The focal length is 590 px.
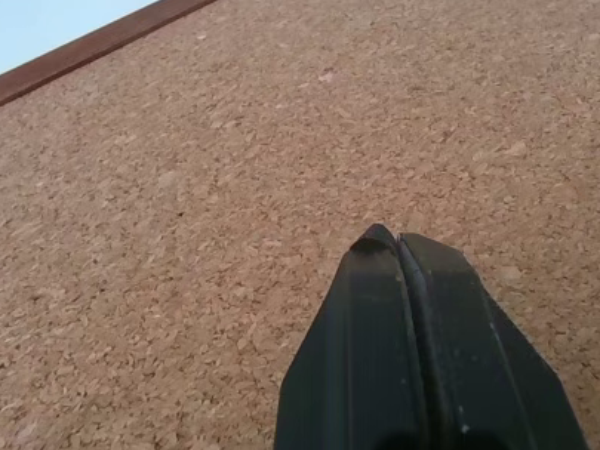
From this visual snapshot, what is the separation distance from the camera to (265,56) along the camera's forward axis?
18.2cm

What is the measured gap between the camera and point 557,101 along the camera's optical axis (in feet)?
0.448

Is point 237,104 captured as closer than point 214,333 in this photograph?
No

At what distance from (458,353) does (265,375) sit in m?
0.049

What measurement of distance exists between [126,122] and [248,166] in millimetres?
49

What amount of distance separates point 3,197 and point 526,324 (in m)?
0.137

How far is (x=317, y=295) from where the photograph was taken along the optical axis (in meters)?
0.115

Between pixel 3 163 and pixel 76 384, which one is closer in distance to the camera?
pixel 76 384

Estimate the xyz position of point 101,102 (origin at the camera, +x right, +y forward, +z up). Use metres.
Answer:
(-0.062, 0.186, 0.038)

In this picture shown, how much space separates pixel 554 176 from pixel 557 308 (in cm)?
3.4

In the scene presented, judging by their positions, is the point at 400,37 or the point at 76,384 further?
the point at 400,37

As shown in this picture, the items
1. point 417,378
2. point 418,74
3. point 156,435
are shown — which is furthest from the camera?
point 418,74

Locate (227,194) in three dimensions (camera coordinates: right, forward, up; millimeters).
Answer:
(-17, 141, 7)

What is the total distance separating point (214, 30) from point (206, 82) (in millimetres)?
34

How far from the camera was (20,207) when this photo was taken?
0.516ft

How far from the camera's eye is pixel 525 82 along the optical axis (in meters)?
0.145

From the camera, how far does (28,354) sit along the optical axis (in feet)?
0.402

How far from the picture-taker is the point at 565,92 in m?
0.139

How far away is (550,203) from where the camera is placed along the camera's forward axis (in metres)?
0.116

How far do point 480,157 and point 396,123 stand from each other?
0.025 metres

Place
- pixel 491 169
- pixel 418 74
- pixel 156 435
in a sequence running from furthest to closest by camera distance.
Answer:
1. pixel 418 74
2. pixel 491 169
3. pixel 156 435

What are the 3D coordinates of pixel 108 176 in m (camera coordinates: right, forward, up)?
(-0.050, 0.158, 0.013)

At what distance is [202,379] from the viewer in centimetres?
10.9
